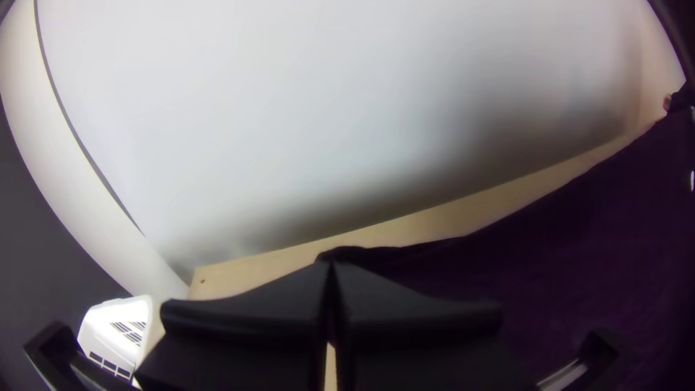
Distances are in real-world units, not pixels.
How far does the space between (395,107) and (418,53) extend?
0.103 meters

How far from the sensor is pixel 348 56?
1.126 ft

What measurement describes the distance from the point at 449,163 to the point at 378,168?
0.145 meters

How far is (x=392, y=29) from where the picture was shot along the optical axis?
31.2 cm

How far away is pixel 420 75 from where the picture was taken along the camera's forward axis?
35.6 cm

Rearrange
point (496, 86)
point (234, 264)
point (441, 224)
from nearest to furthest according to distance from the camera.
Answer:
point (441, 224), point (234, 264), point (496, 86)

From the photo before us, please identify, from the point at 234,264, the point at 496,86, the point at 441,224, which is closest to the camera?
the point at 441,224

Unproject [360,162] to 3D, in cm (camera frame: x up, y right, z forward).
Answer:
(7.0, 5.7, 45.7)

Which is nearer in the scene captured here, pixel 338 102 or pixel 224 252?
pixel 338 102

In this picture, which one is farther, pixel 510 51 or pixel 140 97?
pixel 140 97

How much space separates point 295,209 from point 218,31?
0.380m

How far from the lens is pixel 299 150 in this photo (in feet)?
1.459

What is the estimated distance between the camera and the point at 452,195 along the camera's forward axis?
49.3cm

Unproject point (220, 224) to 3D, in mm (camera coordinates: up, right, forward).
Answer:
(-57, -263, 559)

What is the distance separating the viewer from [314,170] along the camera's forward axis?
1.536 ft

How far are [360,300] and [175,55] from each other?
0.480 m

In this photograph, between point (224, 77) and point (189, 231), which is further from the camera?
point (189, 231)

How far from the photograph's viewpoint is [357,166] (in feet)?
1.513

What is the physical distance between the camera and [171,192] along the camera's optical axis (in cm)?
50.9

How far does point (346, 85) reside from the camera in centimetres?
37.2

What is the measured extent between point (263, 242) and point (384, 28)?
52.4cm

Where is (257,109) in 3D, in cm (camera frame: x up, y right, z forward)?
(15.5, -12.5, 39.7)

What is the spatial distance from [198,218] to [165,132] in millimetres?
226
